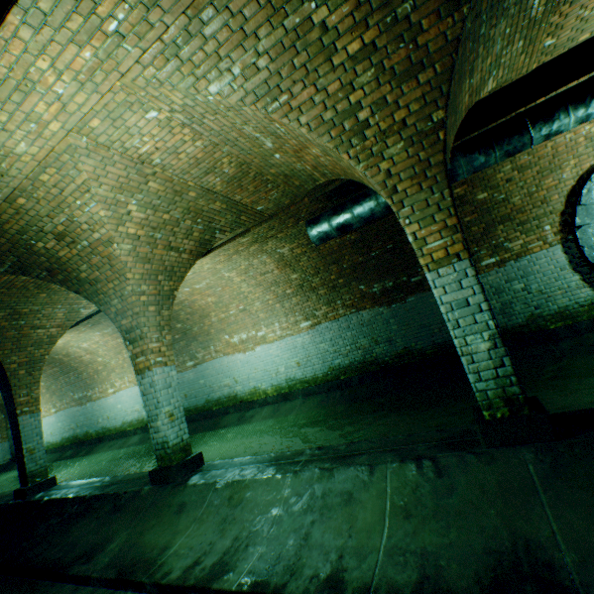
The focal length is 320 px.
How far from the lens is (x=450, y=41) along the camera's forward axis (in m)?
2.80

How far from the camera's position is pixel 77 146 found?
3.53 m

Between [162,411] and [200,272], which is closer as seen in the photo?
[162,411]

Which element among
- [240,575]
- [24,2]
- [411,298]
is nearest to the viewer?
[24,2]

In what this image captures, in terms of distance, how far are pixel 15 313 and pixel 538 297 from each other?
11816mm

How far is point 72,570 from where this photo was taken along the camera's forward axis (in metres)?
3.99

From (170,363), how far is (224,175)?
134 inches

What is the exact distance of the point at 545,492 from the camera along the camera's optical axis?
2566mm

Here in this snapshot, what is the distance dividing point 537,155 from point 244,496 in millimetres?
8157

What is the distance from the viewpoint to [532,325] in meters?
7.13

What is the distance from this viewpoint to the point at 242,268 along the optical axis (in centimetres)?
928

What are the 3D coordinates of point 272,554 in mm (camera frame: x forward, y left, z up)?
(3069, 240, -2449)

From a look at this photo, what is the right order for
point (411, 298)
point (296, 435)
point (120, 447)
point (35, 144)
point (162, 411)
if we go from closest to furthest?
point (35, 144)
point (162, 411)
point (296, 435)
point (411, 298)
point (120, 447)

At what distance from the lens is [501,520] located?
253cm

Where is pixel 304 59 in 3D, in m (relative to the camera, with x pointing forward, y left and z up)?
(2.98, -0.07, 2.26)

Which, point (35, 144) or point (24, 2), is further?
point (35, 144)

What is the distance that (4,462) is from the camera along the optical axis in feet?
58.2

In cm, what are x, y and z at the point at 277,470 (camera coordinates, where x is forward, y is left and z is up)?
(423, 27, -228)

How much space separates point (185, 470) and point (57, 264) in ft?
13.2

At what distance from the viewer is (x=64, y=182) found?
12.9 feet

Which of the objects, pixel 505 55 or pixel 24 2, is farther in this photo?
pixel 505 55

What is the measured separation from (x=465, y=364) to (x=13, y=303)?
8.92 meters

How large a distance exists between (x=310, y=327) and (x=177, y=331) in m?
5.29
